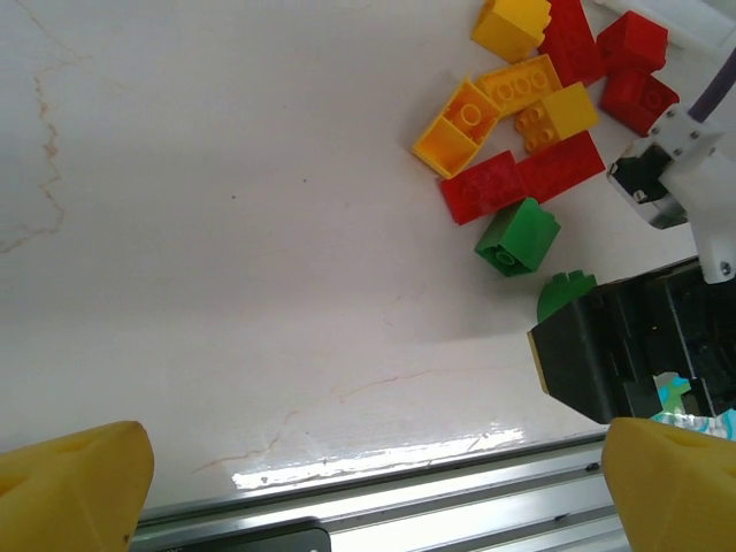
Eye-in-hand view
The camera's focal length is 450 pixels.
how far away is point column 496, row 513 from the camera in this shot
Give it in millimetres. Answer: 297 mm.
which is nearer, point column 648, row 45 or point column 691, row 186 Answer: Point column 691, row 186.
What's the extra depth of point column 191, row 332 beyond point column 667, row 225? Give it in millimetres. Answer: 44 mm.
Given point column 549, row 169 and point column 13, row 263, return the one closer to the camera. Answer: Point column 13, row 263.
